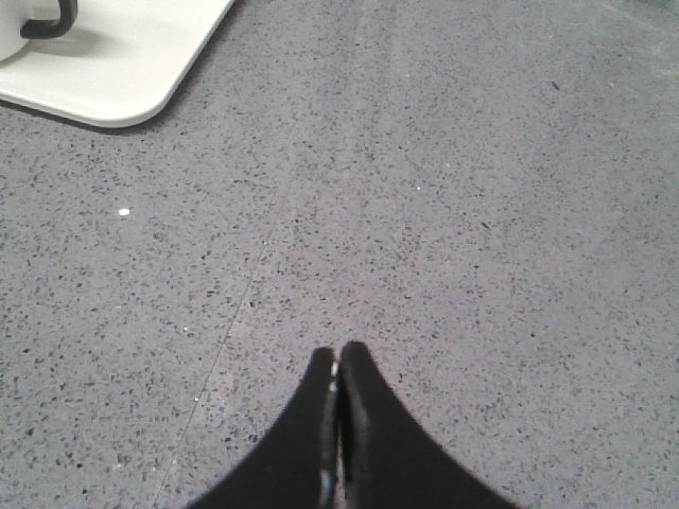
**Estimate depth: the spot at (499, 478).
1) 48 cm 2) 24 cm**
2)

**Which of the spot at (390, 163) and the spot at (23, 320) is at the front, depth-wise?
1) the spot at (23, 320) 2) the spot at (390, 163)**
1)

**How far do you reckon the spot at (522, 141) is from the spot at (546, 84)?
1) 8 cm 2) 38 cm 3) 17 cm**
1)

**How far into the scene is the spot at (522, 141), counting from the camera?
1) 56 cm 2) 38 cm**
2)

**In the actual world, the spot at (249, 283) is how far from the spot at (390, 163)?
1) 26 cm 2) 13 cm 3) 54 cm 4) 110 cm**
2)

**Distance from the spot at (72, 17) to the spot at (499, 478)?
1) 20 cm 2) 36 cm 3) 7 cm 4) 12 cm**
2)

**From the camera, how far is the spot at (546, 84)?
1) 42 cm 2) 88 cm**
1)

